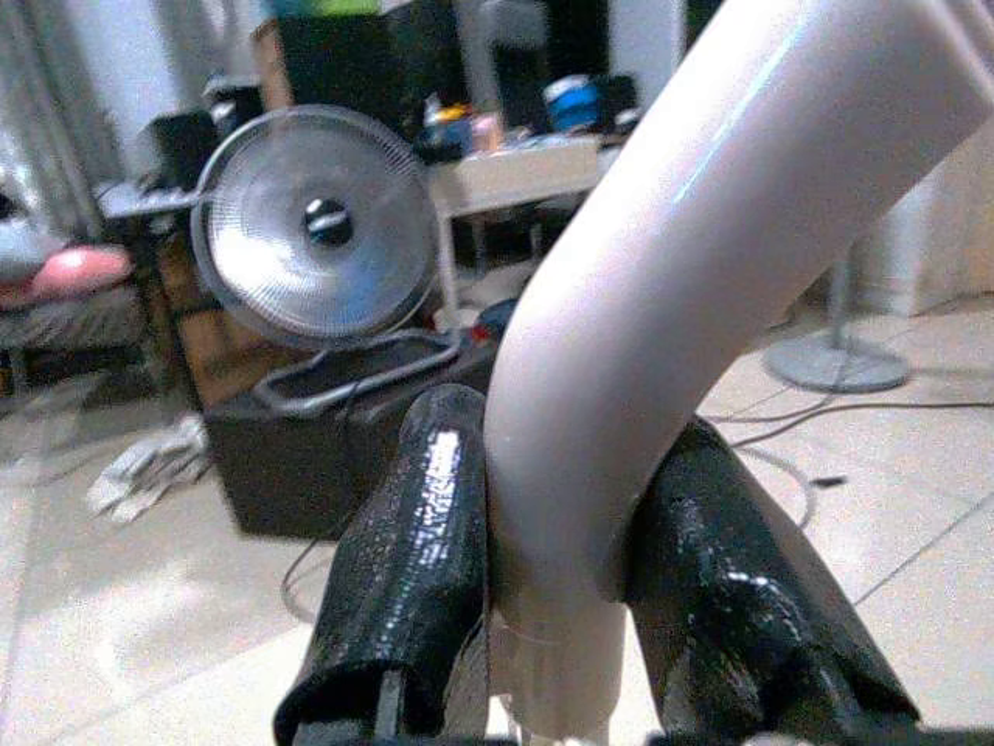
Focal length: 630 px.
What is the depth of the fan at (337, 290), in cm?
106.2
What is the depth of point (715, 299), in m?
0.06
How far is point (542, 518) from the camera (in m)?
0.07
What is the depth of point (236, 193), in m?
1.04
